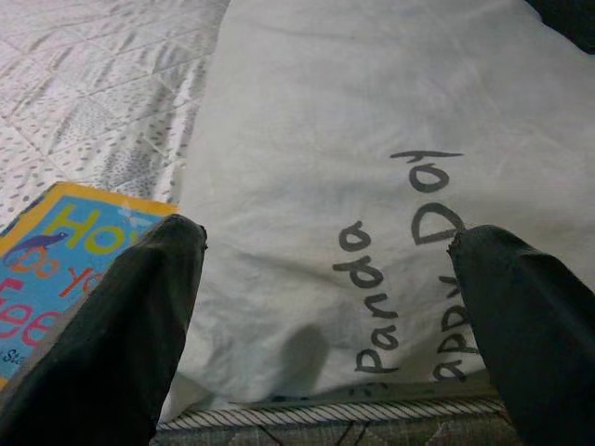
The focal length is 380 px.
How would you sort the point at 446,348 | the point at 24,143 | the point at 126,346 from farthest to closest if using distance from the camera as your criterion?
the point at 24,143, the point at 446,348, the point at 126,346

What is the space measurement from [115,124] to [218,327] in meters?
0.366

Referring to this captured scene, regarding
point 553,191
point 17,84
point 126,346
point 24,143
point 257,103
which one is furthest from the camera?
point 17,84

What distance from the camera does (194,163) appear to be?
26.3 cm

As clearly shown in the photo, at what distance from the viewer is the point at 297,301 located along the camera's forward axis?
0.203 m

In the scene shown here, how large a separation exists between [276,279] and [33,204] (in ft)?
1.003

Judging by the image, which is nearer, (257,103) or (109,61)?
(257,103)

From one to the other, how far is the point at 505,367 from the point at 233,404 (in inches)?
8.10

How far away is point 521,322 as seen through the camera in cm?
7.3

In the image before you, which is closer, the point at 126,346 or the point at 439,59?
the point at 126,346

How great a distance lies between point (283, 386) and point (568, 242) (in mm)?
166

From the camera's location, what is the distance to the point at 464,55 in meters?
0.231

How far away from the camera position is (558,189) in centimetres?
16.8

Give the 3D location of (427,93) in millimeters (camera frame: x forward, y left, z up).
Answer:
(215, -72, 72)

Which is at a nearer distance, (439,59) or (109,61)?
(439,59)

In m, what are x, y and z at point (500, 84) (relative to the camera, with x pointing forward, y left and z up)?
(0.216, -0.114, 0.078)

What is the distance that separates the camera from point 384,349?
201 mm

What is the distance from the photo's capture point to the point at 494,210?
17.2 cm

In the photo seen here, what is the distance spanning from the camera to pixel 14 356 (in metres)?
0.268

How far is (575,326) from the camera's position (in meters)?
0.061

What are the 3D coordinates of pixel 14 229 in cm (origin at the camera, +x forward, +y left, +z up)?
(35.1, 26.7, -0.9)

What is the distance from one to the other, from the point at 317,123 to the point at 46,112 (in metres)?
0.447

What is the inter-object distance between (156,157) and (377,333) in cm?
34.4
